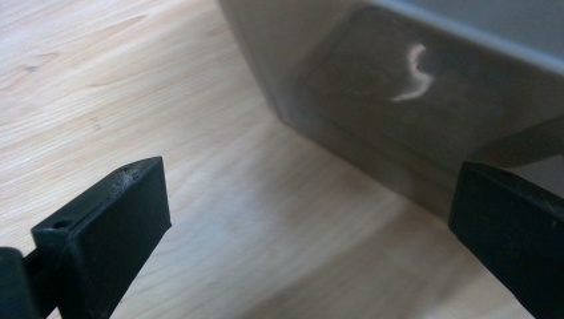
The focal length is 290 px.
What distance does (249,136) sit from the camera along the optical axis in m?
0.172

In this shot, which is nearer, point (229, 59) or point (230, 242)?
point (230, 242)

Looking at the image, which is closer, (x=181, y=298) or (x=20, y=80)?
(x=181, y=298)

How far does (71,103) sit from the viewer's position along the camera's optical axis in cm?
19.6

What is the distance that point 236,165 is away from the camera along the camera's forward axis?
164 mm

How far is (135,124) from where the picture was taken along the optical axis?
0.183 m

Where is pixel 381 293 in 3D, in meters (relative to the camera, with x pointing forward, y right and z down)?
(0.129, 0.045, 0.061)

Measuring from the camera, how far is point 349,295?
130 mm

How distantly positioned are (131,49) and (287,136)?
0.471ft

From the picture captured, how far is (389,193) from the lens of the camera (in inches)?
5.88

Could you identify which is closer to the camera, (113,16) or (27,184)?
(27,184)

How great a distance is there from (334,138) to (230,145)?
6.0 centimetres

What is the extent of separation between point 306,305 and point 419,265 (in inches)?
2.19

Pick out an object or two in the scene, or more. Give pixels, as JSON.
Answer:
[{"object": "white box", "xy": [399, 85]}]

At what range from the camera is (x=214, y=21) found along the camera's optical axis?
0.222 meters

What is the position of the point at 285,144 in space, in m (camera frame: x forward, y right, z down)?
(0.168, 0.003, -0.009)

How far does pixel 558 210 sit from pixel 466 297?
0.280ft

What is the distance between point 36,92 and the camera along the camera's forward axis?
0.204 m
